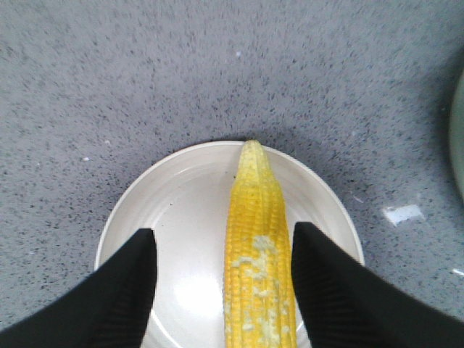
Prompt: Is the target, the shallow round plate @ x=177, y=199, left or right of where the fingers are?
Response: Left.

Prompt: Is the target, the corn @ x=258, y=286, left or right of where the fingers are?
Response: Right.

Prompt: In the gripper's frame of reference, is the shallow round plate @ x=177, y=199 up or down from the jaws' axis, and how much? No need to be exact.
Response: Down: 6 centimetres.

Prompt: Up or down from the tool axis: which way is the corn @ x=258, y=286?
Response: Down.

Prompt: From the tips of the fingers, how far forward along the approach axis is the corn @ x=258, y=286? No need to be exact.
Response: 9 centimetres.

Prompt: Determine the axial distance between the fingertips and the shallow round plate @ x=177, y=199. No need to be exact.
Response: 15 centimetres.

